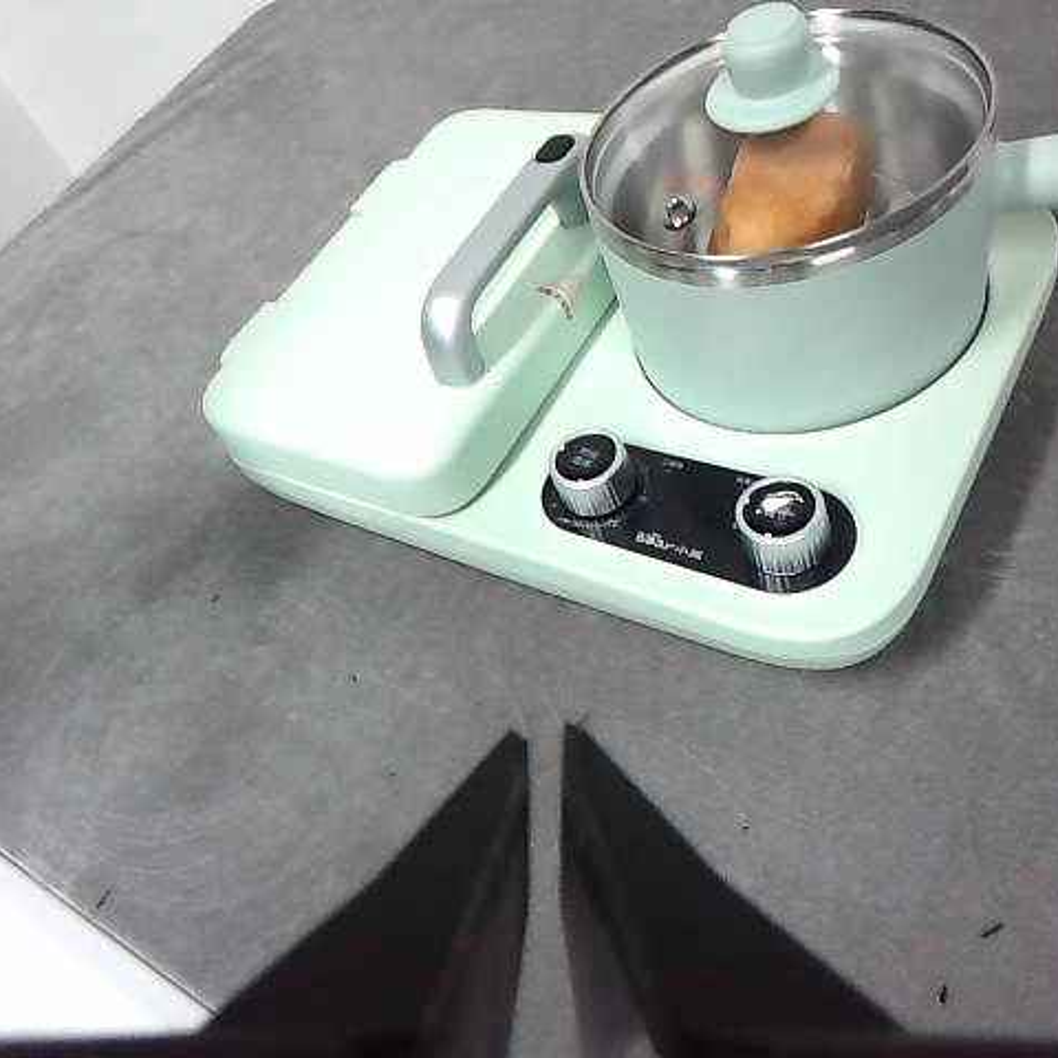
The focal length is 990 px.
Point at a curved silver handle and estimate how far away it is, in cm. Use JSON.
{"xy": [455, 296], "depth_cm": 42.3}
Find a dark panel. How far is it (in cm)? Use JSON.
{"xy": [699, 519], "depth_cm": 39.7}
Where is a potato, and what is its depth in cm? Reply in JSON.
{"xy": [796, 188], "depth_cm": 37.4}
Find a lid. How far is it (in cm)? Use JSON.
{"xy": [787, 139], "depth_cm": 38.0}
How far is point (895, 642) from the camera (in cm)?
40.0
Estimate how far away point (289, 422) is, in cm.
46.2
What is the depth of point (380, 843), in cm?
41.6
